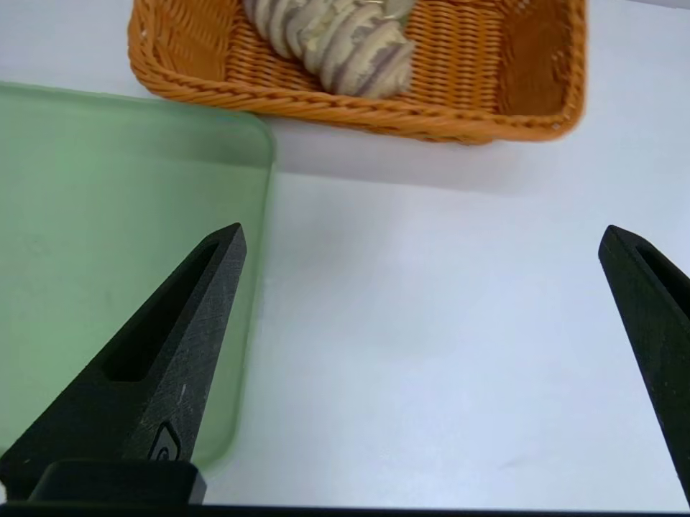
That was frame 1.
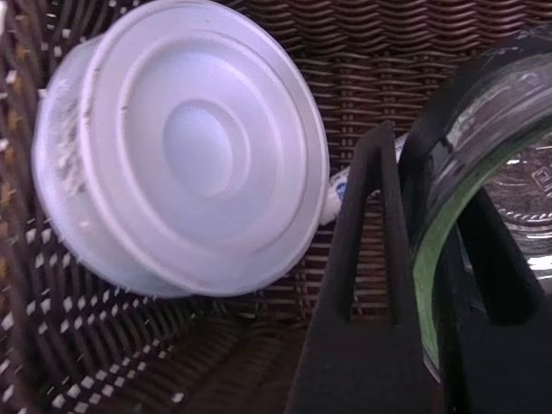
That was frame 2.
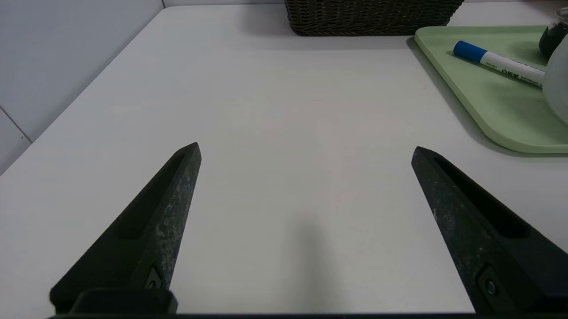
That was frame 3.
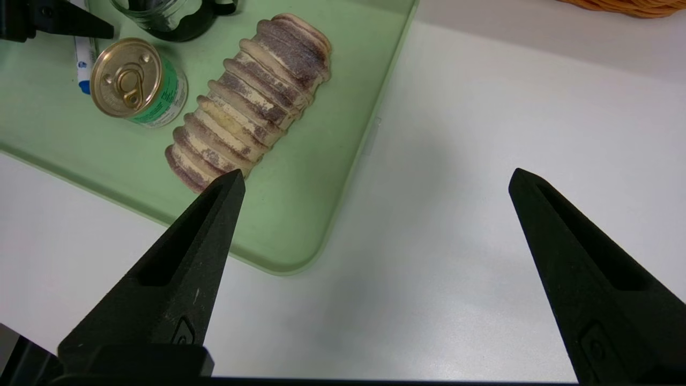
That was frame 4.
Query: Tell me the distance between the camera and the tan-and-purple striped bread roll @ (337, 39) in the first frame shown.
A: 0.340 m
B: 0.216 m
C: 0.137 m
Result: A
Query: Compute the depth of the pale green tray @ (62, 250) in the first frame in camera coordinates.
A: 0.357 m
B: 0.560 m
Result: A
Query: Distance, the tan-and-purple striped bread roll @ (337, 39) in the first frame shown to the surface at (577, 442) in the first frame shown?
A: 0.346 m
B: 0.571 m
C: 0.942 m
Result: A
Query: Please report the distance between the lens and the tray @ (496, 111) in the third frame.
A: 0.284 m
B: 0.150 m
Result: A
